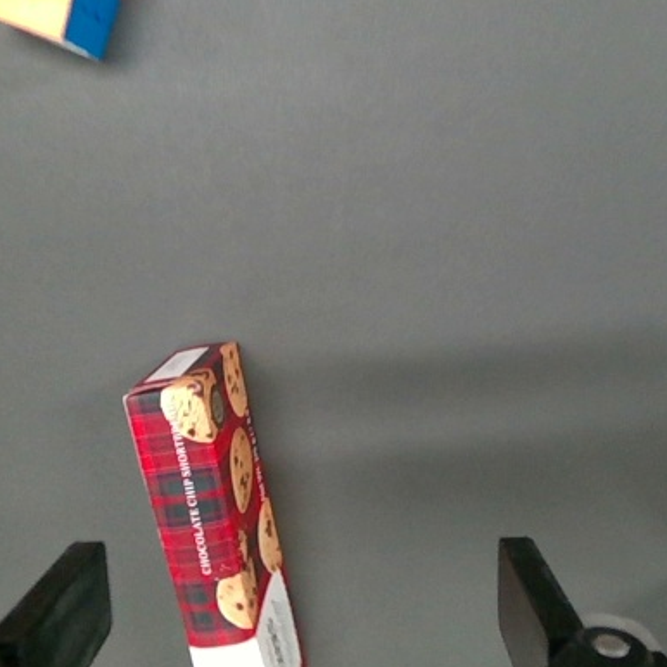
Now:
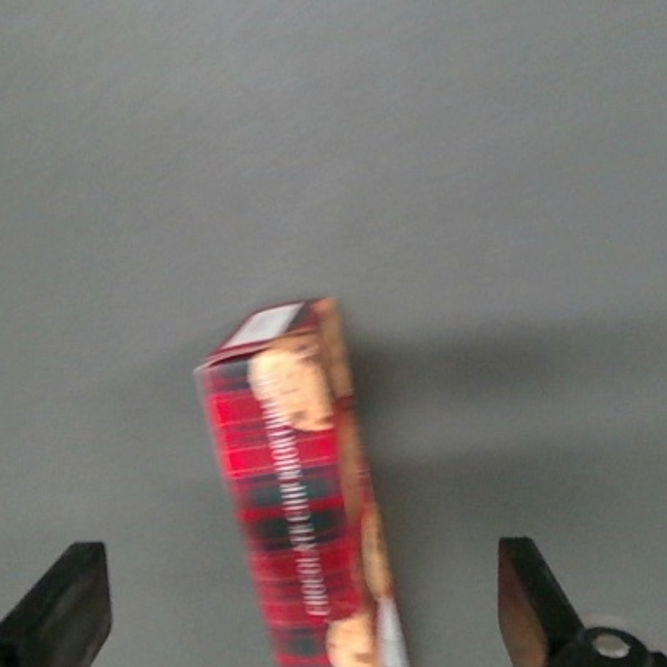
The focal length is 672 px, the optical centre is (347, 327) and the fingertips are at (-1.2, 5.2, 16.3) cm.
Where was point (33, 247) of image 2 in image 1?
[12, 299]
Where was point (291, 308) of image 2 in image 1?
[200, 350]
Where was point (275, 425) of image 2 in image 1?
[178, 438]
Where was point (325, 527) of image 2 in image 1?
[213, 511]
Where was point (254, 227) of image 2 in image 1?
[179, 287]
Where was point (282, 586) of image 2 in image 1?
[183, 553]
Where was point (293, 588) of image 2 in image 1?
[191, 554]
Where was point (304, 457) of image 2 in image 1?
[198, 460]
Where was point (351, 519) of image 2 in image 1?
[241, 506]
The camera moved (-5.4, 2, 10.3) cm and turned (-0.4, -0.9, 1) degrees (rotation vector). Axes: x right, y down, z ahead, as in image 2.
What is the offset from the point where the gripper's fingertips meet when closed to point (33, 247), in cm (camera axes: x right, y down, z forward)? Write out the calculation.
In image 1: (12, 299)
Lens distortion: small
Corrected for the turn = (12, 299) rotated by (0.4, 0.9, -1) degrees = (25, 300)
Disparity in y = 300 - 247 = 53 px
Pixels from centre = 300 - 327 = -27 px
Depth = (focal length * move down - pixels from centre * move ahead) / disparity = (672 * 2 - (-27) * 10.3) / 53 = (1344 - (-278.1)) / 53 = 1622.1 / 53 = 30.6 cm
Right of the camera = (x - centre x) * depth / focal length = (33 - 347) * 30.6 / 672 = -14.3 cm
Down from the camera = (y - centre y) * depth / focal length = (247 - 327) * 30.6 / 672 = -3.6 cm
From the fingertips = (right, down, depth) - fingertips = (-14.3, -3.6, 30.6) - (-1.2, 5.2, 16.3) = (-13.1, -8.8, 14.3) cm
Is that point where the fingertips would close? no
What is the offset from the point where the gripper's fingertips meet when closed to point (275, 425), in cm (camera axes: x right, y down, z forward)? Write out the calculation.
In image 1: (178, 438)
Lens distortion: small
Corrected for the turn = (178, 438) rotated by (0.4, 0.9, -1) degrees = (191, 436)
Disparity in x = 191 - 275 = -84 px
Pixels from centre = 191 - 347 = -156 px
Depth = (focal length * move right - pixels from centre * move ahead) / disparity = (672 * (-5.4) - (-156) * 10.3) / (-84) = (-3628.8 - (-1606.8)) / (-84) = -2022 / (-84) = 24.1 cm
Right of the camera = (x - centre x) * depth / focal length = (275 - 347) * 24.1 / 672 = -2.6 cm
Down from the camera = (y - centre y) * depth / focal length = (425 - 327) * 24.1 / 672 = 3.5 cm
From the fingertips = (right, down, depth) - fingertips = (-2.6, 3.5, 24.1) - (-1.2, 5.2, 16.3) = (-1.4, -1.7, 7.8) cm
Is that point where the fingertips would close? no
